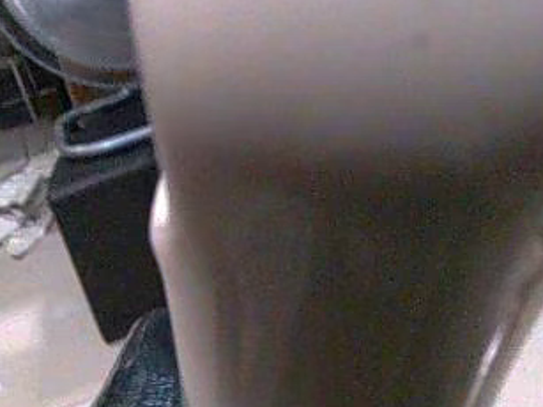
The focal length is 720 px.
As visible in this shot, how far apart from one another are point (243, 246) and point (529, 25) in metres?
0.02

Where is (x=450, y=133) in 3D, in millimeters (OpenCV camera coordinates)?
(12, -4, 49)

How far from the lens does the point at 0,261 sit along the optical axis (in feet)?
4.68

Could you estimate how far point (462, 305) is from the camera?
0.178ft

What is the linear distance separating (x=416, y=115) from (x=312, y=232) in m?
0.01

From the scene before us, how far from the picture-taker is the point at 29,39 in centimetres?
103.6

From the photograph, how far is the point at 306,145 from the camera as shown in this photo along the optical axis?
49 millimetres

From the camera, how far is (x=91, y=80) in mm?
1069

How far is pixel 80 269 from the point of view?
106.4cm

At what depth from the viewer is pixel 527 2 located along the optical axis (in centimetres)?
4.9

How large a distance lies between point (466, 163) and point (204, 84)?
0.060 ft

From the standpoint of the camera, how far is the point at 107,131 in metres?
1.13

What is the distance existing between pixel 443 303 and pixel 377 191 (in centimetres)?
1.1

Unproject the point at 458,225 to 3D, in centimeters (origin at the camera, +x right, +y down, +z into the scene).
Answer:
(1.3, 0.2, 5.1)

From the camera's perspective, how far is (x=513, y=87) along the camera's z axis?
4.9 cm

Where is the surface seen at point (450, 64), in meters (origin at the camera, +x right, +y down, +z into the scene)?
(0.011, -0.009, 0.049)
